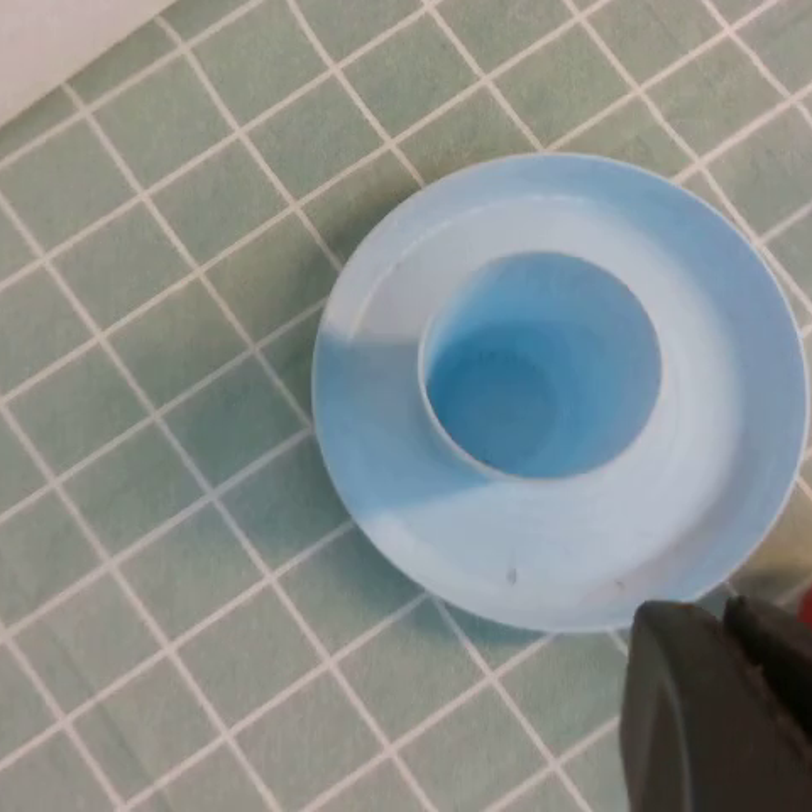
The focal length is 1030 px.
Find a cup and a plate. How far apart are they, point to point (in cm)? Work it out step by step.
Cup: pixel (540, 366), depth ≈ 42.1 cm
Plate: pixel (386, 425), depth ≈ 41.8 cm
Difference in the image plane ≈ 6.8 cm
Depth difference = 42.1 − 41.8 = 0.3 cm
Total distance = √(difference in the image plane² + depth difference²) = √(6.8² + 0.3²) = 6.8 cm
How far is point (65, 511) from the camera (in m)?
0.421
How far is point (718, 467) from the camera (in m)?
0.413
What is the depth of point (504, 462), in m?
0.417
